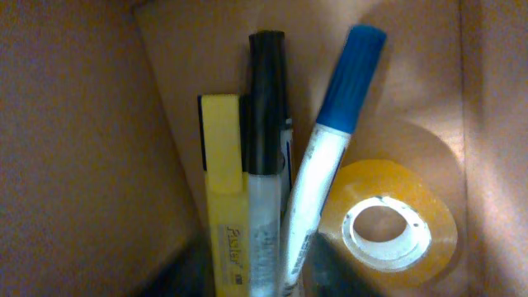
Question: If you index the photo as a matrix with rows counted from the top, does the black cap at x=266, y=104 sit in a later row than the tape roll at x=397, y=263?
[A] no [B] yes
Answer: [A]

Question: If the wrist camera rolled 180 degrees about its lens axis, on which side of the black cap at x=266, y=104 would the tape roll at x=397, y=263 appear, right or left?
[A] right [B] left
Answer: [B]

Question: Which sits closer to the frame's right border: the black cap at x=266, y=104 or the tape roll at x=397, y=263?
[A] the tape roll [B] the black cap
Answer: [A]

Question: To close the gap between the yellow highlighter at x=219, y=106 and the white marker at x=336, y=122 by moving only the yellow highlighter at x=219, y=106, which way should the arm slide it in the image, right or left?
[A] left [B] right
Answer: [B]

